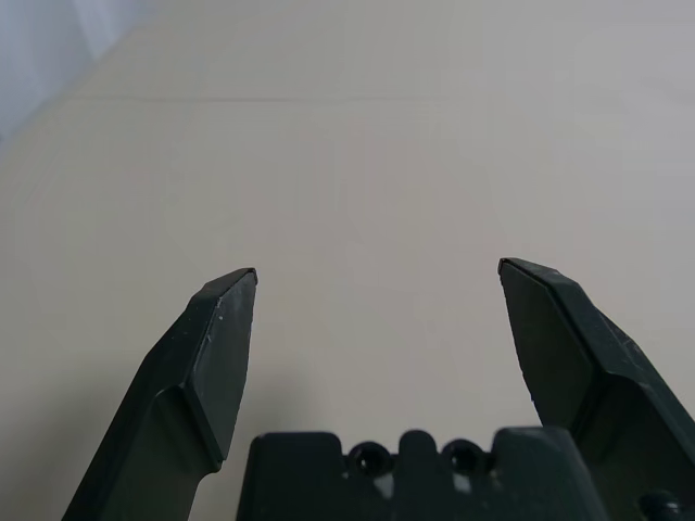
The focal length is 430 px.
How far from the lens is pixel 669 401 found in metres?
0.071

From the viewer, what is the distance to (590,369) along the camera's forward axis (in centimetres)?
8.0

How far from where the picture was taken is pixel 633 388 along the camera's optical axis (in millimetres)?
75

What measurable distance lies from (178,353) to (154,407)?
12mm

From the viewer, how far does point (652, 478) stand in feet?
0.230

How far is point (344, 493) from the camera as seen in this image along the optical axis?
0.186 feet

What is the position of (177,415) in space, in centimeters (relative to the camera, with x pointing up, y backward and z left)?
(-2.9, -8.0, 3.3)

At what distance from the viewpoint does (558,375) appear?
0.092 m

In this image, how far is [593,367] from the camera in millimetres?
80

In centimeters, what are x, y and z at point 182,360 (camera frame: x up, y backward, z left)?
(-1.9, -8.2, 3.2)

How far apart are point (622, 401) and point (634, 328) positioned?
207mm

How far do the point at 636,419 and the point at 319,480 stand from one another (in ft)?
0.184

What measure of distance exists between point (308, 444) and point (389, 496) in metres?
0.014

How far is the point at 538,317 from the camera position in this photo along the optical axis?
0.103 meters

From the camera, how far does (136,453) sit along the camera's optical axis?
68 mm

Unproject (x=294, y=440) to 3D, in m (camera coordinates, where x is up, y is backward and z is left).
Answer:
(-0.027, -0.064, 0.008)

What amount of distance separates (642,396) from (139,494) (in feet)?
0.280
